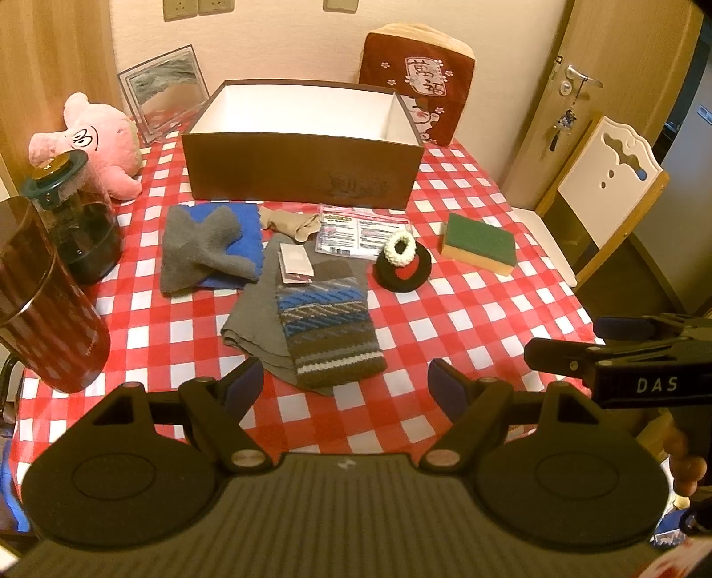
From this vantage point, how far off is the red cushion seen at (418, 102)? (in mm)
around 612 millimeters

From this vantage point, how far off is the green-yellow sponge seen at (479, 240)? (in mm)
around 450 millimeters

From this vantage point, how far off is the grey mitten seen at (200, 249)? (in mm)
around 317 millimeters

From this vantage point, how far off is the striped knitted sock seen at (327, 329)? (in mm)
around 331 millimeters

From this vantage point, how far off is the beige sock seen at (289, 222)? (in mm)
around 433 millimeters

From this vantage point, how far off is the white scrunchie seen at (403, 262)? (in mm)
around 409 millimeters

